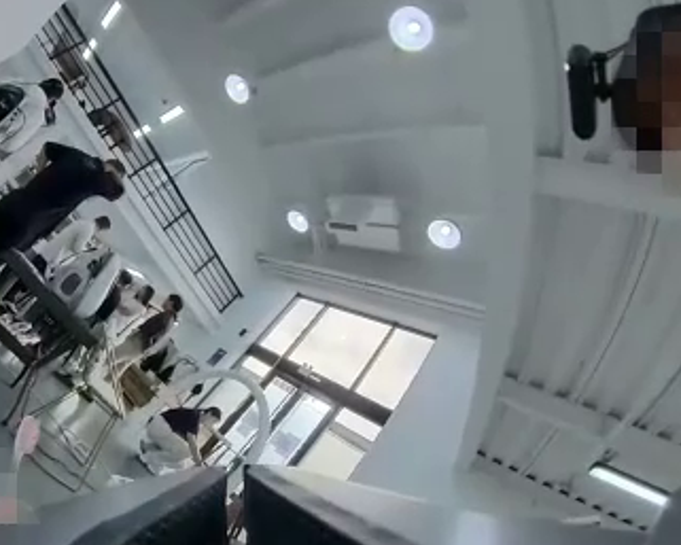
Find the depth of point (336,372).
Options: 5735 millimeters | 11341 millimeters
5735 millimeters
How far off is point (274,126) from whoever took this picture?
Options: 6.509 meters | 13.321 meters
6.509 meters
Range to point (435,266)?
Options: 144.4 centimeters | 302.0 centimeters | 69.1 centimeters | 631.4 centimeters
631.4 centimeters
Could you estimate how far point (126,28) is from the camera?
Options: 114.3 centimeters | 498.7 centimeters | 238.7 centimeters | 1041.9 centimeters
498.7 centimeters
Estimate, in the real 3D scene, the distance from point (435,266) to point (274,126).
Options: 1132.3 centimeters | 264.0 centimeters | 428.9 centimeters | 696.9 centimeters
428.9 centimeters
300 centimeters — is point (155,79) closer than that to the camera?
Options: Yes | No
No
